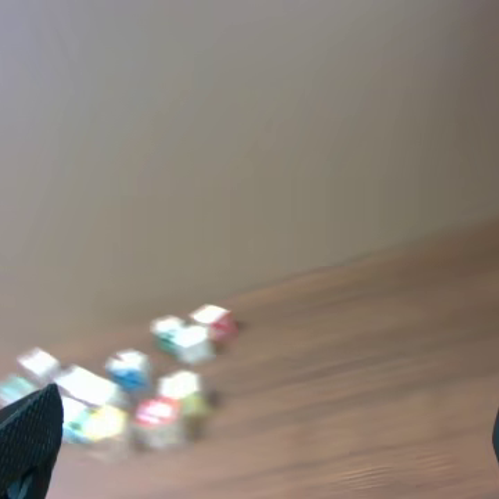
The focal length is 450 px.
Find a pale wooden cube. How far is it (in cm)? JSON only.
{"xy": [194, 351], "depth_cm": 52.2}
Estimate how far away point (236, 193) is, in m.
0.61
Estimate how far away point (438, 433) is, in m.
0.33
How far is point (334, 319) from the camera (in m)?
0.52
